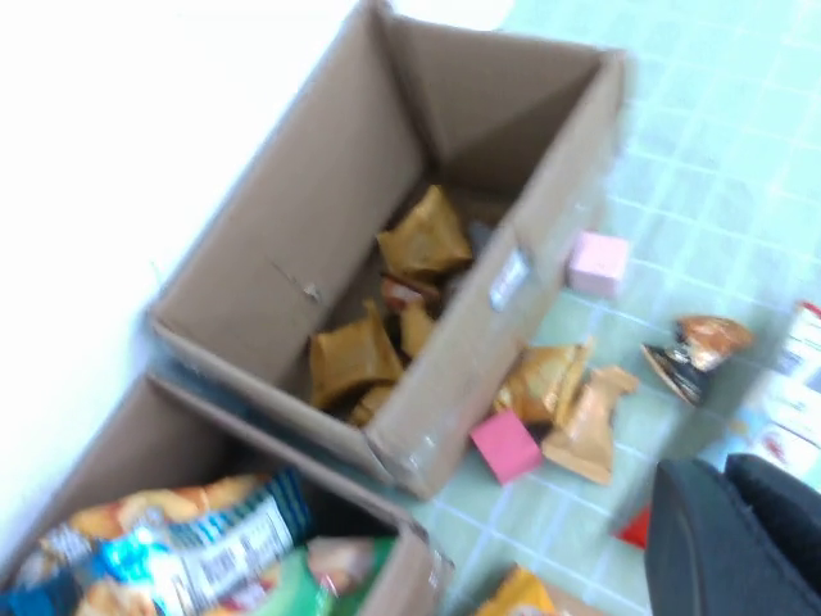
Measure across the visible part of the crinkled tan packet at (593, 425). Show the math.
True size ≈ 9.3 cm
Edges: (571, 470), (621, 370)
Size in pixels = √((621 − 571)² + (470 − 370)²) = 112 px
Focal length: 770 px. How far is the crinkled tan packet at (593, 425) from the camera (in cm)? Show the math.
Distance from the camera = focal length × true size ÷ size in pixels = 770 × 9.3 ÷ 112 = 63.9 cm
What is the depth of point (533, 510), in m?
0.62
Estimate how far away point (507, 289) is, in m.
0.52
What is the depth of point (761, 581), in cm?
7.8
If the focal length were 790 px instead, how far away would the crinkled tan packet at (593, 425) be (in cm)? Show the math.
Distance from the camera = focal length × true size ÷ size in pixels = 790 × 9.3 ÷ 112 = 65.6 cm
